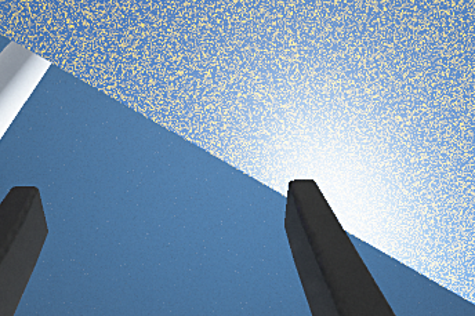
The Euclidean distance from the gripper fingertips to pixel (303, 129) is 0.382 meters.
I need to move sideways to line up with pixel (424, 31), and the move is 0.249 meters to the right.
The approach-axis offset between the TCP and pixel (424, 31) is 0.315 meters.
